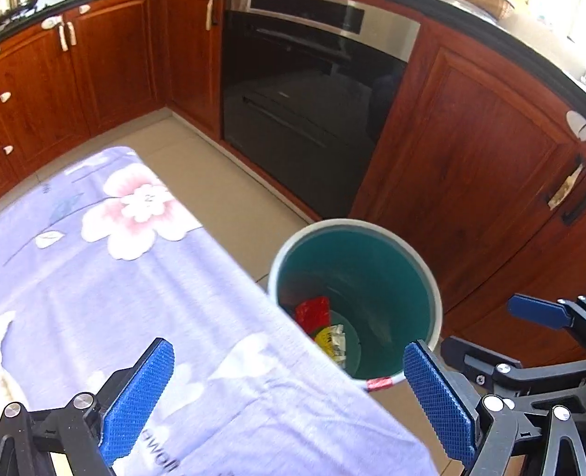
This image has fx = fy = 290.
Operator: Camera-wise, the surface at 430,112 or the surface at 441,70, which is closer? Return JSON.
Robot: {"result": "surface at 441,70"}
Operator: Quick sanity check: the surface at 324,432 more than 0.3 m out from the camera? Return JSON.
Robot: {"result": false}
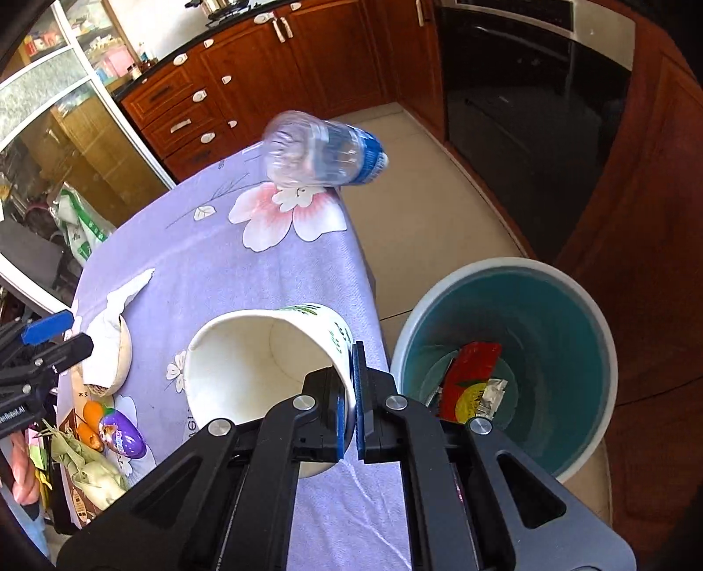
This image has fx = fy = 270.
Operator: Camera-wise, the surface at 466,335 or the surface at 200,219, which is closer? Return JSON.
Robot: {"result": "surface at 200,219"}
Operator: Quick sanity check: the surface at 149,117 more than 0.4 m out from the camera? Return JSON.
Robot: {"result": true}
